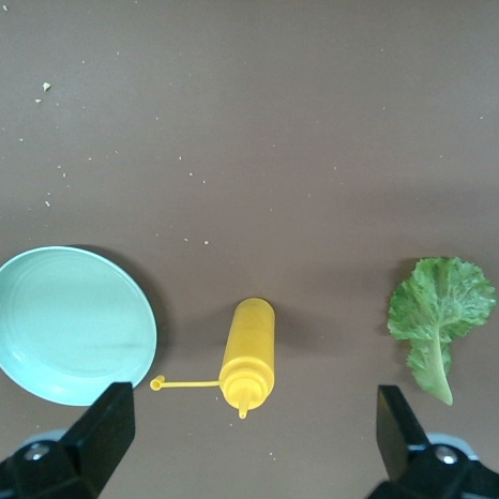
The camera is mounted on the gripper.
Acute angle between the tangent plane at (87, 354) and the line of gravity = 89 deg
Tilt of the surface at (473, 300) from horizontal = 22 deg
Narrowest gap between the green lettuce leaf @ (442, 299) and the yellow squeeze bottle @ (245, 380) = 130 mm
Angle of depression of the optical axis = 73 deg
